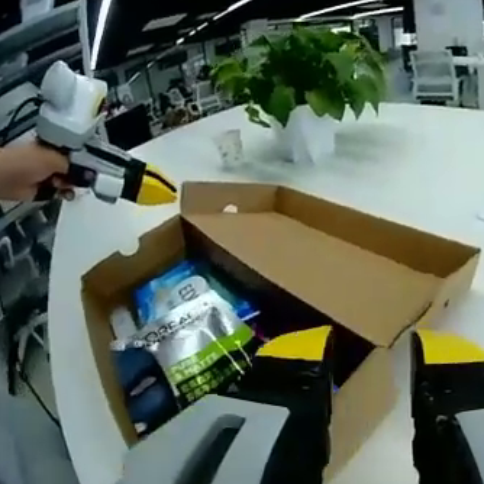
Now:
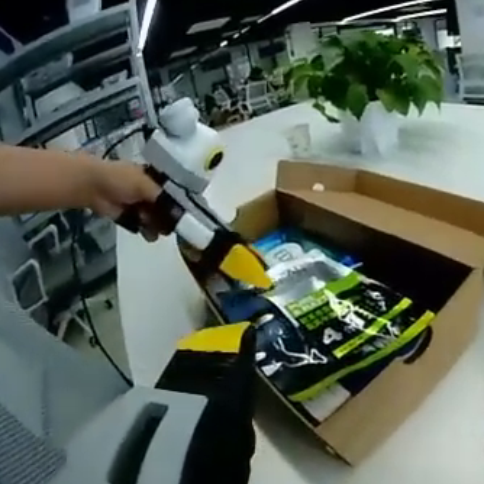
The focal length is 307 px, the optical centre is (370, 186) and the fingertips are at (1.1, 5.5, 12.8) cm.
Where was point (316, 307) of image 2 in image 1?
[198, 371]
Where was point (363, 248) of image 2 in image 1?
[264, 290]
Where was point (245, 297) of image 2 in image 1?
[131, 352]
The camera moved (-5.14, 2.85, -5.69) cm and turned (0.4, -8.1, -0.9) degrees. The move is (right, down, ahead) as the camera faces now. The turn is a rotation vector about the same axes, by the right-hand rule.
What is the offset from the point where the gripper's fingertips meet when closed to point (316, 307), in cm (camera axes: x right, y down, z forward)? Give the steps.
Same point in image 1: (198, 371)
Lens distortion: too large to triangulate
Depth by eye ≈ 22.5 cm
Right of the camera ≈ -4.2 cm
Down from the camera ≈ 9.4 cm
From the fingertips = (right, down, depth) − fingertips = (-4.2, 9.4, 22.5) − (1.1, 5.5, 12.8) = (-5.3, 3.9, 9.7) cm
Is that point where the fingertips would close? no
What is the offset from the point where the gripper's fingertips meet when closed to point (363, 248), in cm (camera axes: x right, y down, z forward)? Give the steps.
Same point in image 1: (264, 290)
Lens distortion: too large to triangulate
Depth by eye ≈ 29.5 cm
Right of the camera = (x − centre x) × depth / focal length = (363 − 370) × 29.5 / 307 = -0.7 cm
Down from the camera = (y − centre y) × depth / focal length = (248 − 186) × 29.5 / 307 = 6.0 cm
From the fingertips = (right, down, depth) − fingertips = (-0.7, 6.0, 29.5) − (1.1, 5.5, 12.8) = (-1.8, 0.5, 16.7) cm
Is that point where the fingertips would close? no
